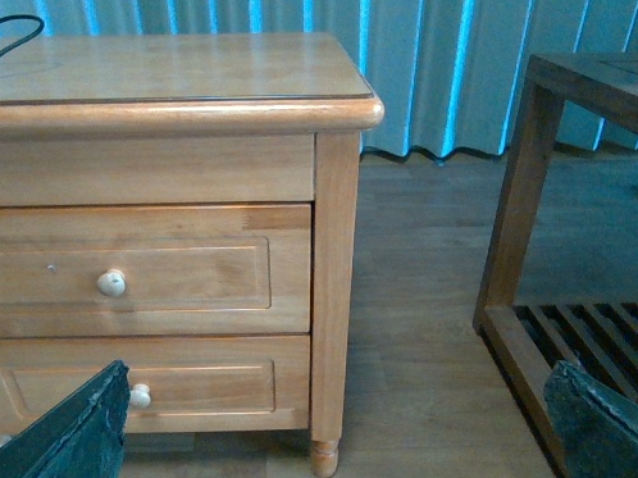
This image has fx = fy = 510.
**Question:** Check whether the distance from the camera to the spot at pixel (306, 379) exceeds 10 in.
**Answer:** yes

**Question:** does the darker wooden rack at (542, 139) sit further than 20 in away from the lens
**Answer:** yes

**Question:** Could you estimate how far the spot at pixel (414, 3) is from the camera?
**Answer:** 57.9 in

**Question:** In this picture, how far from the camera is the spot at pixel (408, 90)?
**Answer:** 62.5 in

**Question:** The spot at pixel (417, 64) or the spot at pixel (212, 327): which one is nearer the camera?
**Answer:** the spot at pixel (212, 327)

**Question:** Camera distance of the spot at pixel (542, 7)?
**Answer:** 58.5 in

